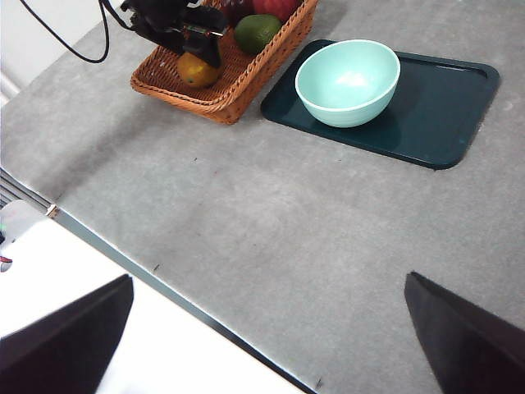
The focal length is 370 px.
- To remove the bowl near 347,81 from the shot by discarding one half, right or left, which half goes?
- right
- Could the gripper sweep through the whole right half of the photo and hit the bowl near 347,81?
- yes
